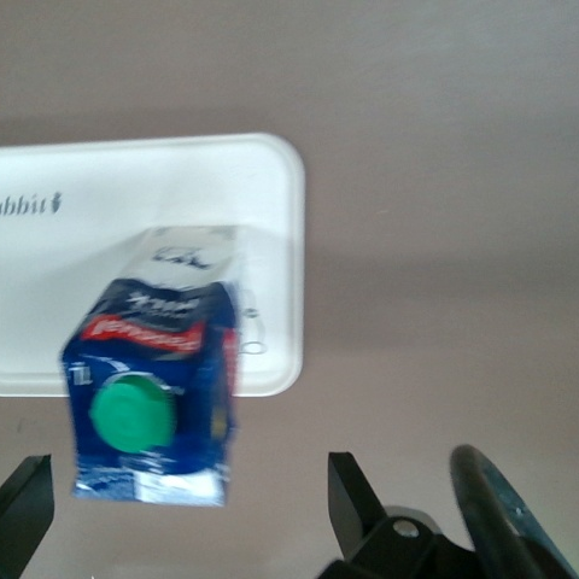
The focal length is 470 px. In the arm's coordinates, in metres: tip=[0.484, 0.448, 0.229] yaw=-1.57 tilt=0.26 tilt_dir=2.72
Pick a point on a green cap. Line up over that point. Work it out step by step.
Green cap: at (130, 413)
Where the gripper would land: (206, 394)
Error right in the image: about -0.031 m
Error up in the image: about -0.005 m
Image right, in the arm's axes = (cos(yaw), sin(yaw)) = (cos(-1.57), sin(-1.57)) = (0.001, -1.000)
Image up, in the arm's axes = (-sin(yaw), cos(yaw)) = (1.000, 0.001)
Move = error right * image right + error up * image up = -0.031 * (0.001, -1.000) + (-0.005) * (1.000, 0.001) = (-0.005, 0.031) m
Target = tip + move = (0.484, 0.448) + (-0.005, 0.031) = (0.479, 0.479) m
Length of the move = sqrt((-0.005)^2 + 0.031^2) = 0.031 m
Lined up before the move (within 0.02 m)? 0.031 >= 0.02, so no
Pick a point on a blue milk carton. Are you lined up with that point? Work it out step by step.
Blue milk carton: at (150, 361)
Where the gripper would land: (206, 394)
Error right in the image: about -0.024 m
Error up in the image: about 0.015 m
Image right, in the arm's axes = (cos(yaw), sin(yaw)) = (cos(-1.57), sin(-1.57)) = (0.001, -1.000)
Image up, in the arm's axes = (-sin(yaw), cos(yaw)) = (1.000, 0.001)
Move = error right * image right + error up * image up = -0.024 * (0.001, -1.000) + 0.015 * (1.000, 0.001) = (0.015, 0.024) m
Target = tip + move = (0.484, 0.448) + (0.015, 0.024) = (0.499, 0.472) m
Length of the move = sqrt(0.015^2 + 0.024^2) = 0.028 m
Lined up (within 0.02 m)? 0.028 >= 0.02, so no
